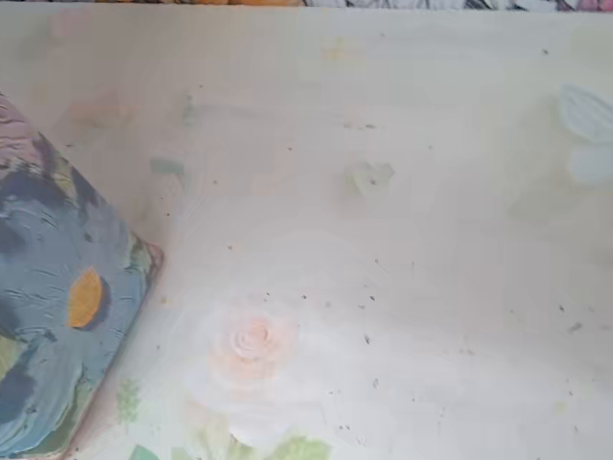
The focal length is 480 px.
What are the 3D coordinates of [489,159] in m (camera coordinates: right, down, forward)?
(0.139, -0.046, 0.402)

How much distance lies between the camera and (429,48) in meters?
0.47

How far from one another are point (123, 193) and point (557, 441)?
1.303ft

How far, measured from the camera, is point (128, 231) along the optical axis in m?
0.34

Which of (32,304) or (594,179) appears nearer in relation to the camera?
(32,304)

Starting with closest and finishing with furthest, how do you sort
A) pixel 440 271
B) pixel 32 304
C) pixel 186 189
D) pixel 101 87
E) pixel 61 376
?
pixel 32 304 < pixel 61 376 < pixel 440 271 < pixel 186 189 < pixel 101 87

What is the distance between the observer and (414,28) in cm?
48.1

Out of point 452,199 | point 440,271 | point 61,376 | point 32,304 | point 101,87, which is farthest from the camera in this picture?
point 101,87

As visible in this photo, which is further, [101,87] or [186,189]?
[101,87]

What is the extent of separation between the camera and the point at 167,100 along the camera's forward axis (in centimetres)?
50.1

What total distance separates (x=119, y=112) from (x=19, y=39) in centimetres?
20.6

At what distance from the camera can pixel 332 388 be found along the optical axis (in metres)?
0.33

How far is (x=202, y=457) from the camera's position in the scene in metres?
0.32

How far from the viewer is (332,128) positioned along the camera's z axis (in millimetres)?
445

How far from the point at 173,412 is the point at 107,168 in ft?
0.81

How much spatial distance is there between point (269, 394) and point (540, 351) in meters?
0.18

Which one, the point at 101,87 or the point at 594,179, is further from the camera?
the point at 101,87

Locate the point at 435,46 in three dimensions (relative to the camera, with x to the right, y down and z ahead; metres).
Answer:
(0.109, -0.143, 0.467)

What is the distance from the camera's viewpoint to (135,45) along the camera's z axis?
550 millimetres

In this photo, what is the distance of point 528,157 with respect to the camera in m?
0.40

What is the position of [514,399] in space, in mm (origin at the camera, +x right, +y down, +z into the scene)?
(134, 104, 311)

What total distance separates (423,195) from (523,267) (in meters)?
0.09

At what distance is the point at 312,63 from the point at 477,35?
14.3 cm
